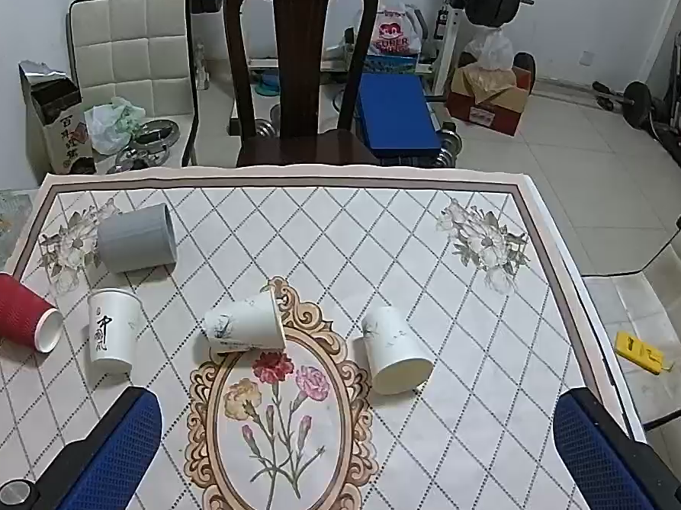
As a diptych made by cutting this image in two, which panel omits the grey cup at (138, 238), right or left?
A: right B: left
A
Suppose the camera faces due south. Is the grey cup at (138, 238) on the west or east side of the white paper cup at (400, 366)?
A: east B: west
A
